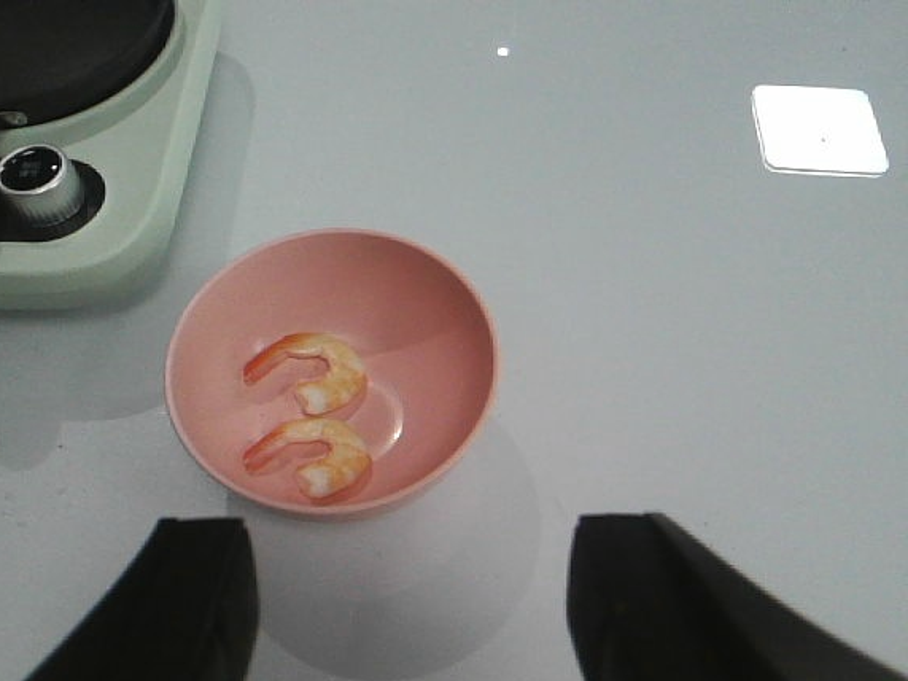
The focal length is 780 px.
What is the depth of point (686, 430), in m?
0.36
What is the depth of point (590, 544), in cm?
10.4
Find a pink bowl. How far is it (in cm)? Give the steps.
Position in the image: (369, 287)
Edges: (264, 503), (397, 238)
Size in pixels = sqrt((397 - 264)^2 + (503 - 238)^2) = 297 px
Actual size ≈ 13.0 cm
Distance from the camera = focal length * actual size / size in pixels = 780 * 13.0 / 297 = 34.1 cm
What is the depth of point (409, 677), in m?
0.31
